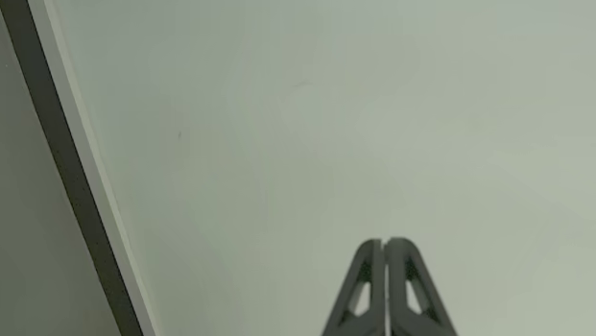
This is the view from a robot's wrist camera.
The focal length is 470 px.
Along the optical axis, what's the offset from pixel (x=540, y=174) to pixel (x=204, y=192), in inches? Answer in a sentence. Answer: The range offset of pixel (x=204, y=192) beyond pixel (x=540, y=174) is 4.4 in.
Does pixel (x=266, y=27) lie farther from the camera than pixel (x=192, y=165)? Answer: No.
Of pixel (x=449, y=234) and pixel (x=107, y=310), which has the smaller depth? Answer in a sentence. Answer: Checking pixel (x=449, y=234) against pixel (x=107, y=310), the one with less depth is pixel (x=449, y=234).
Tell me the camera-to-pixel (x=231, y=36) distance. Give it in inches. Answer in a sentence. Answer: The estimated depth of pixel (x=231, y=36) from the camera is 24.5 in.
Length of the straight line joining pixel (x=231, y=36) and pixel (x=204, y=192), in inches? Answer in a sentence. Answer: distance from pixel (x=231, y=36) to pixel (x=204, y=192) is roughly 9.3 in
